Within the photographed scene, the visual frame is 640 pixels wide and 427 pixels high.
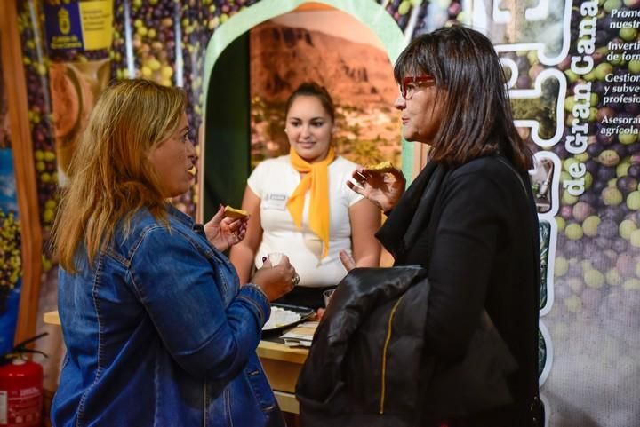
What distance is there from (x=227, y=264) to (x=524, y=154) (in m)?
0.67

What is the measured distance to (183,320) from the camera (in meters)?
1.17

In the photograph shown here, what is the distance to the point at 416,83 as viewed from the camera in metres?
1.30

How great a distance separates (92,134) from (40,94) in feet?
7.13

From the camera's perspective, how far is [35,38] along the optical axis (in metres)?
3.12

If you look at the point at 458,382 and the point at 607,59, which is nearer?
the point at 458,382

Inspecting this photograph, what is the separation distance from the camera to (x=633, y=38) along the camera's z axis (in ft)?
6.70

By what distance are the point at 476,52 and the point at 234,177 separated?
2.06 m

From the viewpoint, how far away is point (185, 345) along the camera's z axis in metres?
1.19

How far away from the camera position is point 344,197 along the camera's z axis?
2582mm

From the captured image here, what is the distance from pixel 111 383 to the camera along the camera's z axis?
1.27m

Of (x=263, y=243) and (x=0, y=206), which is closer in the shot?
(x=263, y=243)

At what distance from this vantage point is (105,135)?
48.6 inches

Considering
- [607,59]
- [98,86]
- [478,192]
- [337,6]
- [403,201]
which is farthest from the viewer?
[98,86]

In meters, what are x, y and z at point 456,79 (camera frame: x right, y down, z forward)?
(0.28, -0.27, 1.25)

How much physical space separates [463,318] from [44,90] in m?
2.75

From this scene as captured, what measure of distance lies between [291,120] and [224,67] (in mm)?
603

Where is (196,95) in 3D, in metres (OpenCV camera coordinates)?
(-0.56, -0.54, 2.81)

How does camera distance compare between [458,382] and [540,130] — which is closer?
[458,382]

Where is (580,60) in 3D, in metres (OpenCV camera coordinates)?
(0.89, -0.52, 2.11)

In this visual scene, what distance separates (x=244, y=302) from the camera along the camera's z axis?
4.41ft

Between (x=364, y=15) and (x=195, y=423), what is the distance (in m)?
1.73

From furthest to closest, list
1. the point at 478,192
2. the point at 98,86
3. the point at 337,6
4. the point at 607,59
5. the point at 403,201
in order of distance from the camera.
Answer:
the point at 98,86 > the point at 337,6 > the point at 607,59 > the point at 403,201 > the point at 478,192
